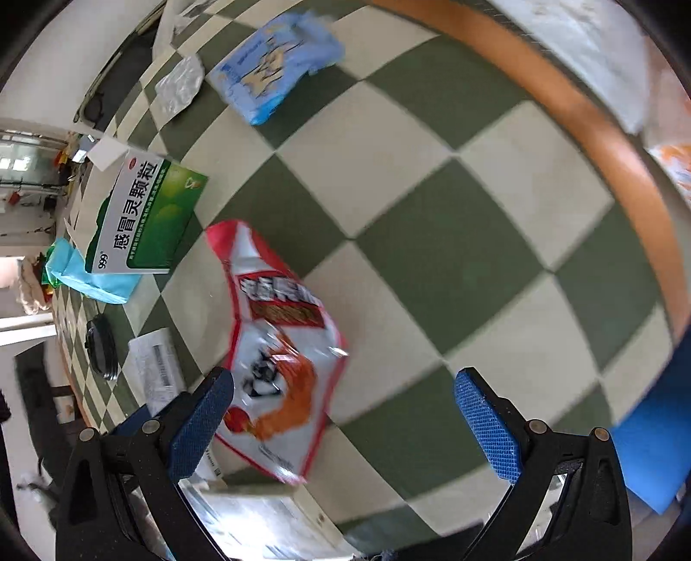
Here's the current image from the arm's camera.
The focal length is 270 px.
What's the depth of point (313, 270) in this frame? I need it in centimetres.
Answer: It's roughly 13.3 centimetres from the lens.
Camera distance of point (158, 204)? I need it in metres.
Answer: Somewhere near 0.129 metres.
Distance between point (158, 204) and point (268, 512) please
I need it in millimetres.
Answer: I get 230 millimetres.
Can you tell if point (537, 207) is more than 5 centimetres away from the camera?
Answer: yep
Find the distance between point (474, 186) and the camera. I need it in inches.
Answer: Roughly 4.2 inches from the viewpoint.
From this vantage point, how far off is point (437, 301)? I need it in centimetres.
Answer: Looks like 11.6 centimetres.
